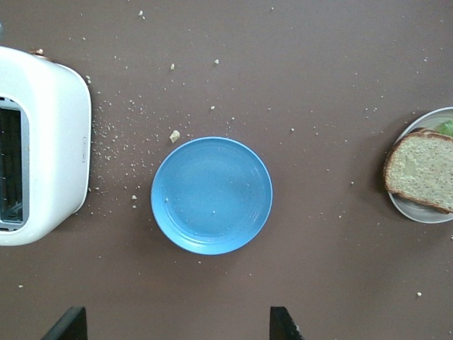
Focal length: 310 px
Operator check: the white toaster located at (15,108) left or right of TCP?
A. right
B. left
B.
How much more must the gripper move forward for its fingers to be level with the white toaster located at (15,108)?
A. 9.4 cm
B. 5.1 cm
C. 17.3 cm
C.
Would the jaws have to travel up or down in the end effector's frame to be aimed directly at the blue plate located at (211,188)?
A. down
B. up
B.
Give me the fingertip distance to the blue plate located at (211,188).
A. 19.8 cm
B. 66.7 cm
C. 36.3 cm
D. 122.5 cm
C.
